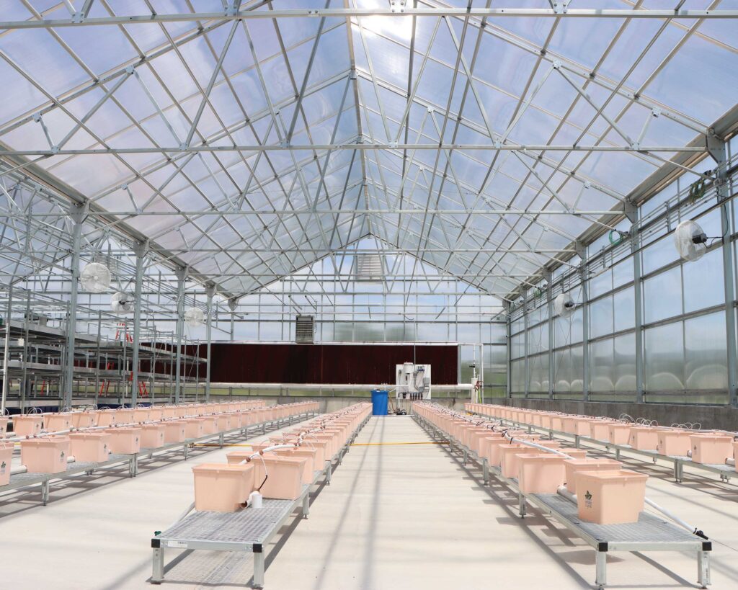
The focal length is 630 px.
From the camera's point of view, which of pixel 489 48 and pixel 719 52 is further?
pixel 489 48

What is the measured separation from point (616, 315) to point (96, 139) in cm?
1634

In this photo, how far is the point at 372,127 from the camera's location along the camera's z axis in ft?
75.9

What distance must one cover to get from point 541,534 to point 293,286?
103 feet

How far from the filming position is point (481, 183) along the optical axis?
20953 mm

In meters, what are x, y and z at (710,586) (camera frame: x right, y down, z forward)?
(2.54, 2.16, 4.68)

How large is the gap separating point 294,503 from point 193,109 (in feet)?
43.3

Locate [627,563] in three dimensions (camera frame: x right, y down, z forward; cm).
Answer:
(218, 227, 532)

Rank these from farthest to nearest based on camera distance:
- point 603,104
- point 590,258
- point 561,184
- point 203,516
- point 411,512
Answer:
1. point 590,258
2. point 561,184
3. point 603,104
4. point 411,512
5. point 203,516

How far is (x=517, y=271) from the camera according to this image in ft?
102

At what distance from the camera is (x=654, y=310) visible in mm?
17562

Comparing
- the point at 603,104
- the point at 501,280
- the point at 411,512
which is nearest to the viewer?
the point at 411,512

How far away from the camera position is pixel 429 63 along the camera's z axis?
16.1 m

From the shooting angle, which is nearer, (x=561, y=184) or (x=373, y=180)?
(x=561, y=184)

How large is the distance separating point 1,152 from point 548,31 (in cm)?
1188

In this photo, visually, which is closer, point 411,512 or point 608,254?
point 411,512

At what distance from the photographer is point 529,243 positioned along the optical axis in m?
25.4

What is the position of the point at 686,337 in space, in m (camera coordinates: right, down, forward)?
(7.87, 1.05, 15.63)

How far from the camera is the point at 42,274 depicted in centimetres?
3206

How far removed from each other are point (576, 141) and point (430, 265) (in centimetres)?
2029

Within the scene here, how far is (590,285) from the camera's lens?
23.5m

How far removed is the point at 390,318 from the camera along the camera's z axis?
122 feet

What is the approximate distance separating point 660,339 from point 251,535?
49.6ft
